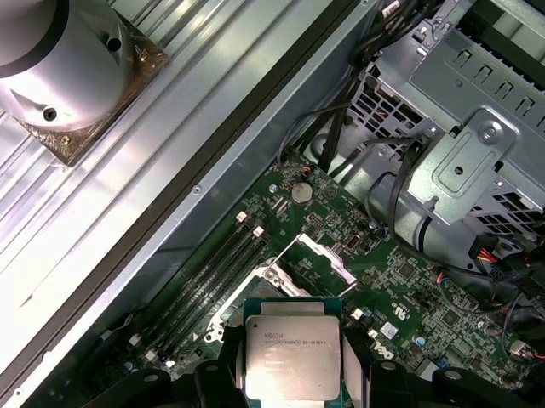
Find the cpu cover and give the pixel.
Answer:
[322, 255]

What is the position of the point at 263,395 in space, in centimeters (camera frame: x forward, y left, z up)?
(14.6, 0.4, -8.2)

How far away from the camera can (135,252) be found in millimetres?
173

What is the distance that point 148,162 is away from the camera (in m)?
0.358

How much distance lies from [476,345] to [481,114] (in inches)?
8.23

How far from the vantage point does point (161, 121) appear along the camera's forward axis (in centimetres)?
36.1

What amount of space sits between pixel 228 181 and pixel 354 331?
146mm

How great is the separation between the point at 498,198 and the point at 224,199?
8.73 inches

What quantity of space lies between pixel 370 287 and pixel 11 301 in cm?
36.8

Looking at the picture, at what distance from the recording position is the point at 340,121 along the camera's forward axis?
33.2 centimetres

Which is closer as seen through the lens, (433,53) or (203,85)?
(433,53)

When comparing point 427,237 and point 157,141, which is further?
point 157,141

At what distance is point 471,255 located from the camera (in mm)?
286

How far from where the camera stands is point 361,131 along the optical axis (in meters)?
0.345

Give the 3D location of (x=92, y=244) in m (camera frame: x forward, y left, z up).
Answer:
(0.353, 0.190, -0.038)

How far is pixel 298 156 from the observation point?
1.075ft

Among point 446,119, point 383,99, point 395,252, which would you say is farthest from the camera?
point 395,252

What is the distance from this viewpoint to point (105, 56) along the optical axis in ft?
1.030
